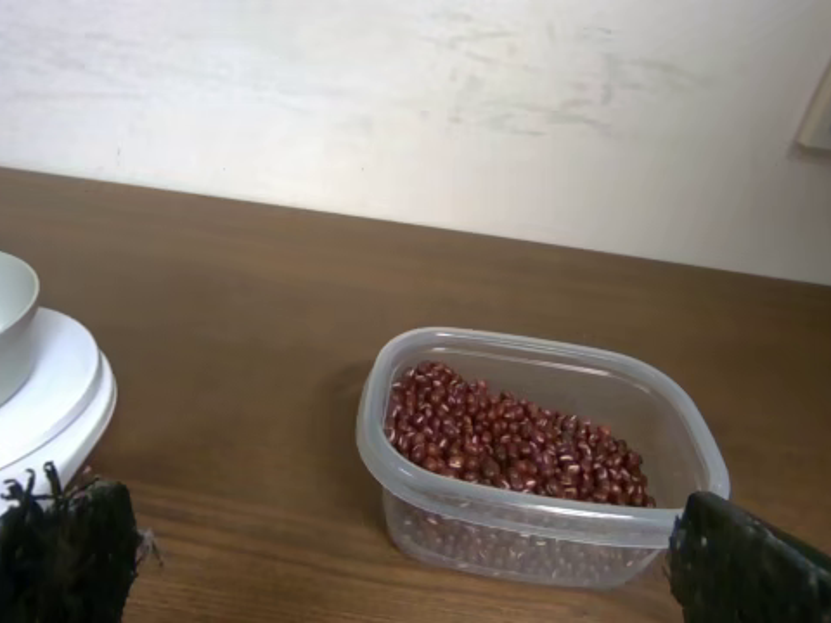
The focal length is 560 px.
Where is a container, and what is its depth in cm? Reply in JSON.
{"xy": [476, 528], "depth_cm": 23.2}
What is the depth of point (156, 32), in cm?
54.6
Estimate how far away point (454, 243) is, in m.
0.589
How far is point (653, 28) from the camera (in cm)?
50.2
